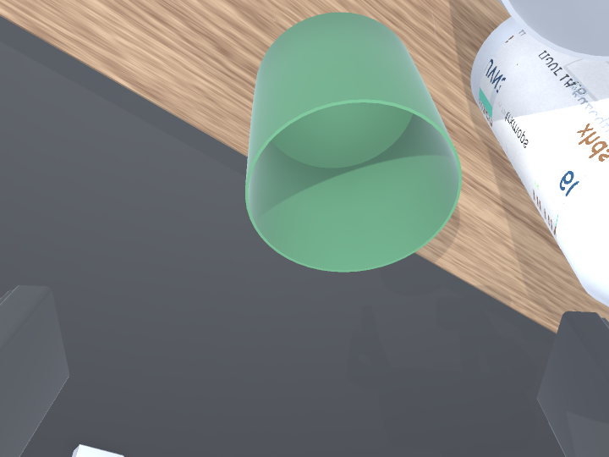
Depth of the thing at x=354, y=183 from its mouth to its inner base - 2.9 inches
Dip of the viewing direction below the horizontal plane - 48°
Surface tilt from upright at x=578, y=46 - 1°
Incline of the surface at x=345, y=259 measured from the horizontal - 90°
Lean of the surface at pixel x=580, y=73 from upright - 0°
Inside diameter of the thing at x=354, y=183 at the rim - 3.1 inches
